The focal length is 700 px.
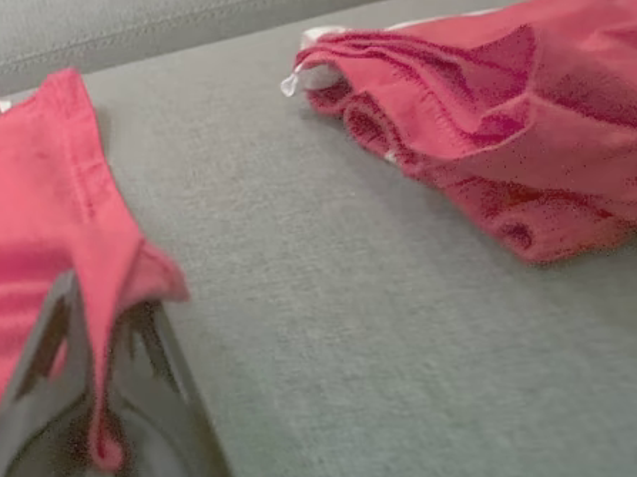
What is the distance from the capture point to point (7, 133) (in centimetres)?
28.8

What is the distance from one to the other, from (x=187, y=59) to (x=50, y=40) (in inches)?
7.64

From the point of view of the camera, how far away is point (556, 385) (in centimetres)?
20.7

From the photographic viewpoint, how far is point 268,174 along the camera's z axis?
0.280 m

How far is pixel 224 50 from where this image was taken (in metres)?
0.394

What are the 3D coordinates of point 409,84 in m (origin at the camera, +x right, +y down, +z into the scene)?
(0.027, -0.049, 0.242)

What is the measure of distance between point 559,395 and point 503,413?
1.5 centimetres

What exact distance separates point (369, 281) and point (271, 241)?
0.118 ft

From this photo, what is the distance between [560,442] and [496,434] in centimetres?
1.4

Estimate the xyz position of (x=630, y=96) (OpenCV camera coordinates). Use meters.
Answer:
(0.077, -0.037, 0.211)

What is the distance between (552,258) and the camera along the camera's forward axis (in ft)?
0.763

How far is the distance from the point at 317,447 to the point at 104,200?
112 mm

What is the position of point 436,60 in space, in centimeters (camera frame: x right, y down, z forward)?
(3.5, -5.5, 23.8)

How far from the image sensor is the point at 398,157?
0.259 metres

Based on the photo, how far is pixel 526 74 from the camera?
8.63 inches

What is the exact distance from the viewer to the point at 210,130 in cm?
31.0

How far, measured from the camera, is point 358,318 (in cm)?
22.2
